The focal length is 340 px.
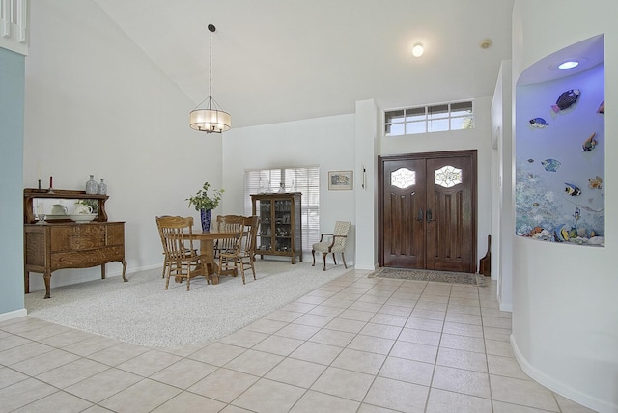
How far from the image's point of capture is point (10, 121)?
3479 mm

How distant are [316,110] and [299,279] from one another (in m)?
3.35

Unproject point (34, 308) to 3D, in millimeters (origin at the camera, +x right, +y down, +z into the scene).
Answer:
(-3133, 1162, 3879)

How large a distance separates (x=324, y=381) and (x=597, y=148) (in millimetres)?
2467

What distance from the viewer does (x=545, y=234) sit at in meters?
2.59

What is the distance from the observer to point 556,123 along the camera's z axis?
2.62 metres

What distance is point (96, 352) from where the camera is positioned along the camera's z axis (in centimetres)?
268

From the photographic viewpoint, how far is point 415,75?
17.7ft

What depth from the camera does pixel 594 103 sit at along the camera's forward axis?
2.41 meters

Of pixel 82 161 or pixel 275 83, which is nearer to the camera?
pixel 82 161

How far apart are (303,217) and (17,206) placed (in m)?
4.58

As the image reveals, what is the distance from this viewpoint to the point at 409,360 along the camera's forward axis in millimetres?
2525

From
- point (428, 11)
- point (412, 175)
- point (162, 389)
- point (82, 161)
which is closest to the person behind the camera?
point (162, 389)

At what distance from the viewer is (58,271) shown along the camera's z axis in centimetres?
490

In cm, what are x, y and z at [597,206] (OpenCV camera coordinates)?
(200, 0, 236)

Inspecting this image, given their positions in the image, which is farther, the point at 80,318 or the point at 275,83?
the point at 275,83

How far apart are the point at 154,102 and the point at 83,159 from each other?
68.0 inches

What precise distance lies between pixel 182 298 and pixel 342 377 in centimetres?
267

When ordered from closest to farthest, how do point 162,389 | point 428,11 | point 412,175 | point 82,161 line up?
point 162,389
point 428,11
point 82,161
point 412,175

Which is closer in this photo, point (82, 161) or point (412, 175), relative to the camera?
point (82, 161)

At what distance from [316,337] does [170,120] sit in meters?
5.37

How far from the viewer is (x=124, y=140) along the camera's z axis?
5.81 meters

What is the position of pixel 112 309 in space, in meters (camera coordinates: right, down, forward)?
(-2.20, 1.15, 3.81)
